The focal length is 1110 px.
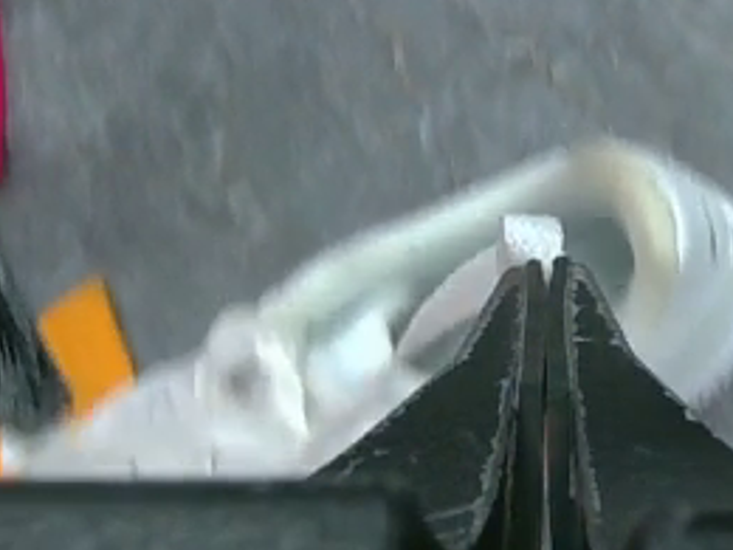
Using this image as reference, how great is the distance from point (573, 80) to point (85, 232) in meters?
0.218

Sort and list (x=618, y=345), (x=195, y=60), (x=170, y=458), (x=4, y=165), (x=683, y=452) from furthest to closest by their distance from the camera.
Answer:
(x=4, y=165) > (x=195, y=60) > (x=170, y=458) > (x=618, y=345) > (x=683, y=452)

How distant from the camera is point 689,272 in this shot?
267mm

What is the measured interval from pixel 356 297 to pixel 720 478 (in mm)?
234

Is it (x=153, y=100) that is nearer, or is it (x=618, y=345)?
(x=618, y=345)

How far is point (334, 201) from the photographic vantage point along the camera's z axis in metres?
0.436

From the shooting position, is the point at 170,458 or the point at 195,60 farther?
the point at 195,60

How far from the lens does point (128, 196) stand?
1.578 feet

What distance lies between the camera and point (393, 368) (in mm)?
301

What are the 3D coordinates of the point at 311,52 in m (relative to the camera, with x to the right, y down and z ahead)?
(-0.022, -0.090, 0.449)

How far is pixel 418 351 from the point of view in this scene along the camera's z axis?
0.306m

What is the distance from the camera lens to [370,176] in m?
0.430

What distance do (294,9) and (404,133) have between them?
7.6 centimetres

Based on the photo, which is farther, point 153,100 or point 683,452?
point 153,100

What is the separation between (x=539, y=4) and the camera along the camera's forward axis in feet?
1.330

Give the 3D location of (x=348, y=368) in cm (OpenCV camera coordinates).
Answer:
(-0.4, 2.4, 30.4)

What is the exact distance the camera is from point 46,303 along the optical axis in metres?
0.493

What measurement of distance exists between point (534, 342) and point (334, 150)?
328 mm

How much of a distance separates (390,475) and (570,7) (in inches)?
13.53

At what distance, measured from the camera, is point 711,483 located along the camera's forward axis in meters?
0.079

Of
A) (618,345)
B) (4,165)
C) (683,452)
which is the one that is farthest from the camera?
(4,165)

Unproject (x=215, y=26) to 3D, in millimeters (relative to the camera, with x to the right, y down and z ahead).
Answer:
(-62, -104, 472)

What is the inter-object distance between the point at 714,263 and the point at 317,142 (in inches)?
7.85
